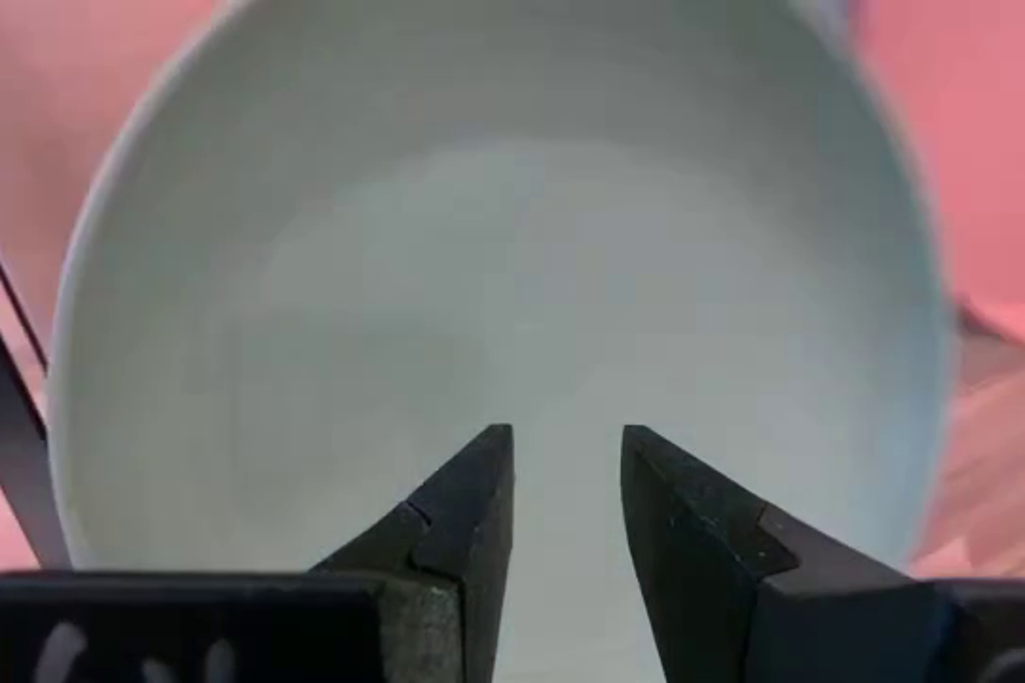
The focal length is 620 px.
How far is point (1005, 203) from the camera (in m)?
0.198
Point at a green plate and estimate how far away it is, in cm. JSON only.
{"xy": [475, 285], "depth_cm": 14.9}
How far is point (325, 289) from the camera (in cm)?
13.5
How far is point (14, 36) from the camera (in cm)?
13.3
